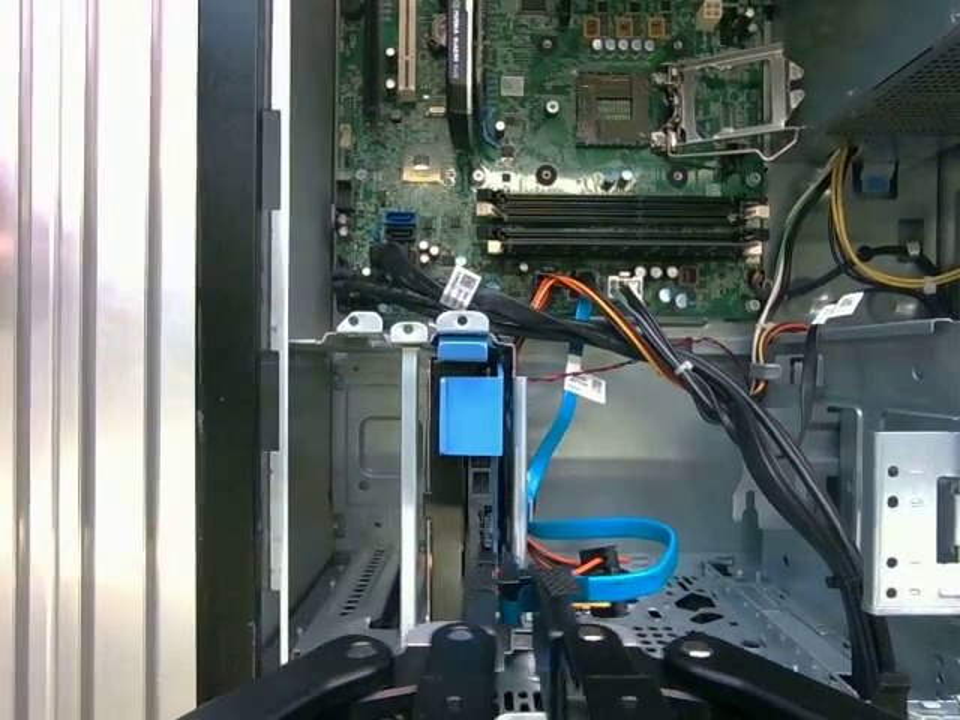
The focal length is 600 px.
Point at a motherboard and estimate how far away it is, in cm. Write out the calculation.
Pixel: (515, 134)
Opposite edges: (337, 152), (763, 162)
Span in the image = sqrt((763 - 337)^2 + (162 - 152)^2) = 426 px
Physical span ≈ 24.3 cm
Distance from the camera = focal length * physical span / span in the image = 600 * 24.3 / 426 = 34.2 cm
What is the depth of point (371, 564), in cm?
31.4
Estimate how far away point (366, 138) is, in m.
0.339
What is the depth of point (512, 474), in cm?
21.1
